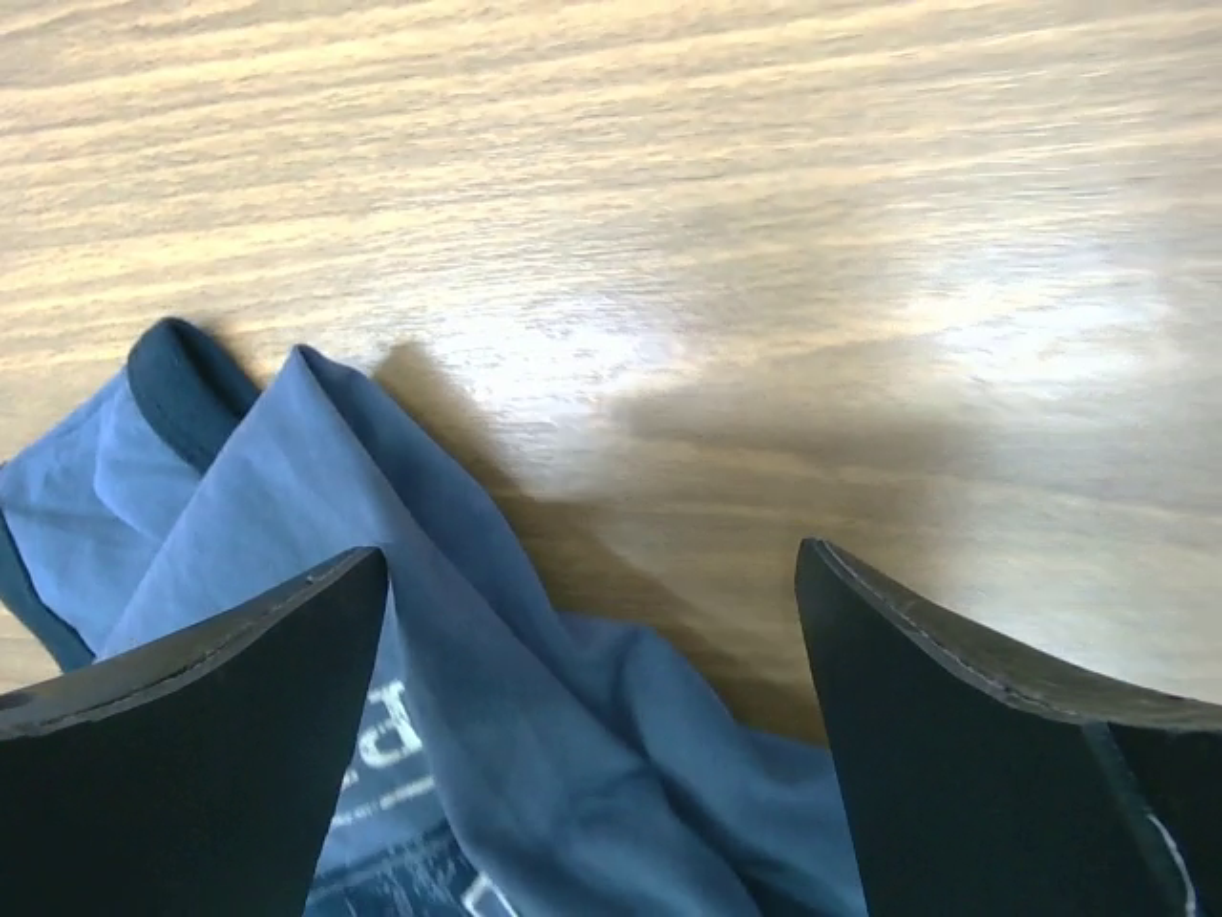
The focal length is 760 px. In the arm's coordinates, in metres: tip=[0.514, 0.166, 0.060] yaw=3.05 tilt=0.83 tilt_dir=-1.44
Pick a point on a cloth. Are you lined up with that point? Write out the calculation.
Cloth: at (548, 765)
Spot straight below the gripper: (616, 542)
Error right in the picture ≈ -0.009 m
Error up in the picture ≈ -0.042 m
Picture right, in the arm's axes = (cos(yaw), sin(yaw)) = (cos(3.05), sin(3.05)) = (-0.996, 0.091)
Picture up, in the arm's axes = (-sin(yaw), cos(yaw)) = (-0.091, -0.996)
Move = error right × picture right + error up × picture up = -0.009 × (-0.996, 0.091) + (-0.042) × (-0.091, -0.996) = (0.013, 0.041) m
Goal = tip + move = (0.514, 0.166) + (0.013, 0.041) = (0.527, 0.207) m
Distance to move = √(0.013² + 0.041²) = 0.043 m
Lined up (within 0.02 m)? 0.043 ≥ 0.02, so no
